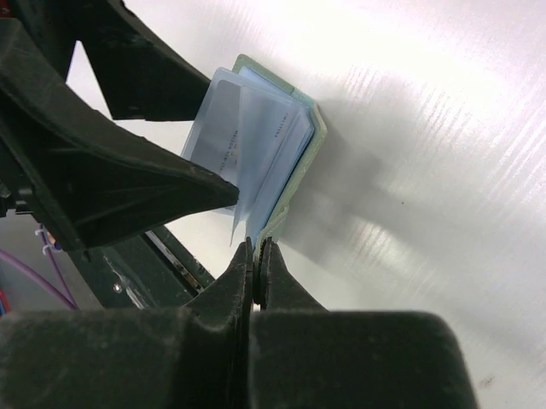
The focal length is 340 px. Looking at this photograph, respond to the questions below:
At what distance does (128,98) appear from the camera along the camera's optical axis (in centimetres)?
19.4

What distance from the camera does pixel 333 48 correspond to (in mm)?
213

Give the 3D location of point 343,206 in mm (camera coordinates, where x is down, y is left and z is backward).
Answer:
(0, -44, -216)

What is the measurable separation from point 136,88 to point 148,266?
0.215 m

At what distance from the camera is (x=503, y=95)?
0.163 metres

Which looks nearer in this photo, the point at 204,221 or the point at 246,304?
the point at 246,304

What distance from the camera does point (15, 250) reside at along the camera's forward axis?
58.6 cm

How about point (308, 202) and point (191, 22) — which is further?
point (191, 22)

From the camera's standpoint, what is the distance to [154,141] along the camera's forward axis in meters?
0.330

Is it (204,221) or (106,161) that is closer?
(106,161)

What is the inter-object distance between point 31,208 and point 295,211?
15.4 cm

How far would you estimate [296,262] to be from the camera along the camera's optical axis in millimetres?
240

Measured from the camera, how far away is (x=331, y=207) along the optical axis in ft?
0.725

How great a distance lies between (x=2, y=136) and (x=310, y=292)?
0.191m

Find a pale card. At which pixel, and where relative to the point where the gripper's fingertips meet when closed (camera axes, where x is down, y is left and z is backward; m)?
[223,141], offset (-0.057, 0.023, -0.040)

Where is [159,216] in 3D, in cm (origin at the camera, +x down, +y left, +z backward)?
(0.5, 5.9, -17.0)

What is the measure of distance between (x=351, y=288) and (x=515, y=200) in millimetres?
103

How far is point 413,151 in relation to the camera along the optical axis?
0.189m
